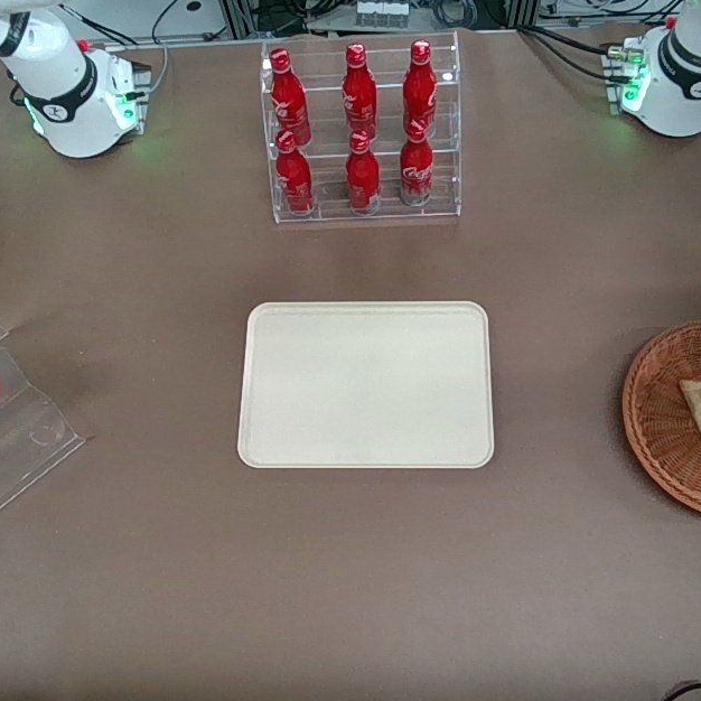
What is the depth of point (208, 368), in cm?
114.5
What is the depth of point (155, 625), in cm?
100.2
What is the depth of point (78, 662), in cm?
98.7
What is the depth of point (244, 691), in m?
0.96
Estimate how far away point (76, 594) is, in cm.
102.0
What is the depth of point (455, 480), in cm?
106.4
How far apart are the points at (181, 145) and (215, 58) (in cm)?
20.0
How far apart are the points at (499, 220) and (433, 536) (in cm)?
52.5
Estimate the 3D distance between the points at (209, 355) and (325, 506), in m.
0.30
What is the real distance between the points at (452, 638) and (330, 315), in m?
0.50
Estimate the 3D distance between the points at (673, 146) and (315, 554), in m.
0.90
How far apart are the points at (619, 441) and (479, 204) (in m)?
0.45
